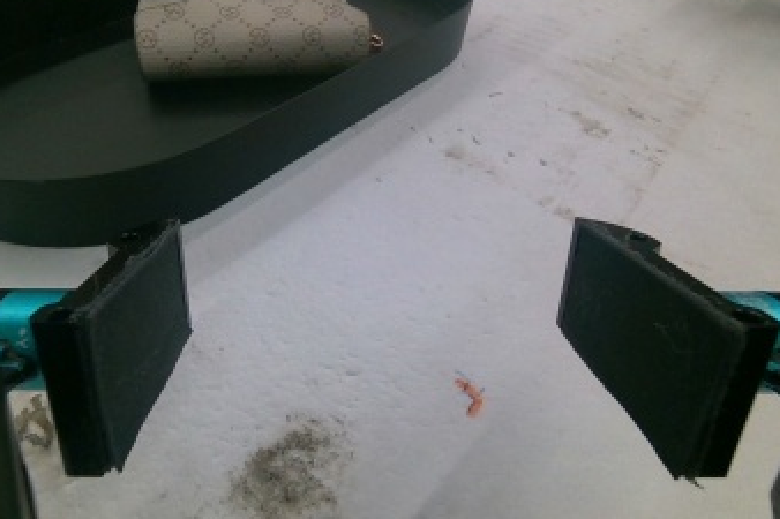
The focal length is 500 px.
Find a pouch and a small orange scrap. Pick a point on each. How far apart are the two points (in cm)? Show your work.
Pouch: pixel (245, 28), depth: about 23.0 cm
Small orange scrap: pixel (469, 395), depth: about 14.4 cm
Gap across the image: about 16.3 cm
Depth gap = 23.0 - 14.4 = 8.6 cm
Distance = sqrt(gap across the image^2 + depth gap^2) = sqrt(16.3^2 + 8.6^2) = 18.4 cm
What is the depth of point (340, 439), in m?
0.133
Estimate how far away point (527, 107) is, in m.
0.258
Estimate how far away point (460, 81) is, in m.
0.271
